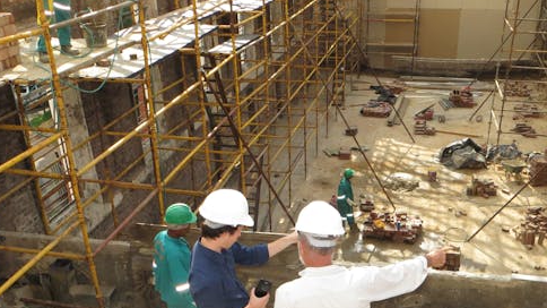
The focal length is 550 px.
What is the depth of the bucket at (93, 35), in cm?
612.9
